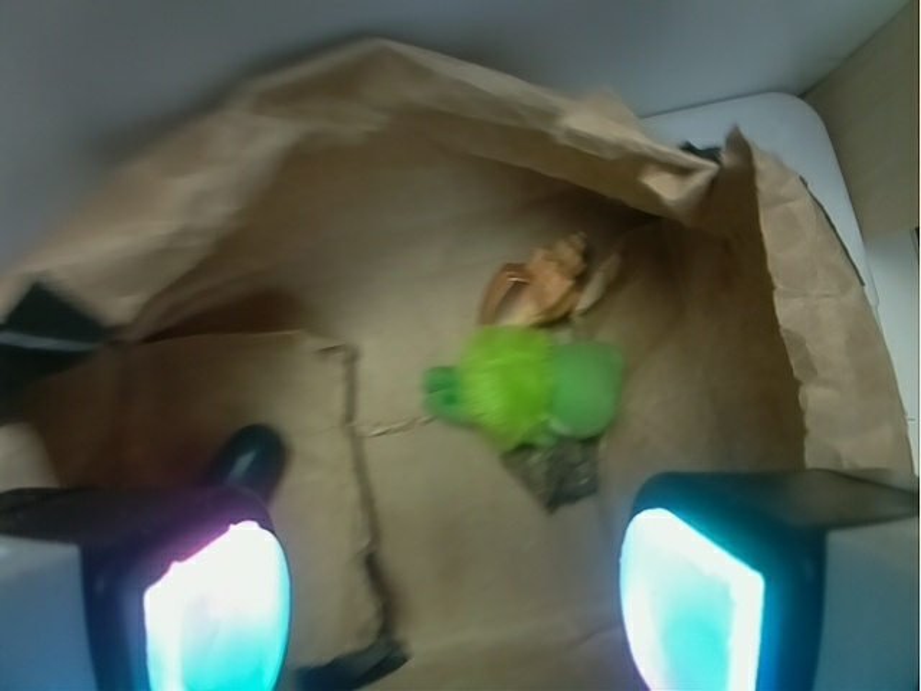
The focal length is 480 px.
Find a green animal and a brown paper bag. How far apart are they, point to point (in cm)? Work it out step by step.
Green animal: at (533, 389), depth ≈ 16.9 cm
Brown paper bag: at (363, 186), depth ≈ 18.0 cm
Gap in the image plane ≈ 9.9 cm
Depth gap = 18.0 − 16.9 = 1.1 cm
Straight-line distance = √(gap in the image plane² + depth gap²) = √(9.9² + 1.1²) = 10.0 cm
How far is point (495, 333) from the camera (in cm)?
17.8
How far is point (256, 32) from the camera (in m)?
0.111
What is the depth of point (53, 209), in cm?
15.8
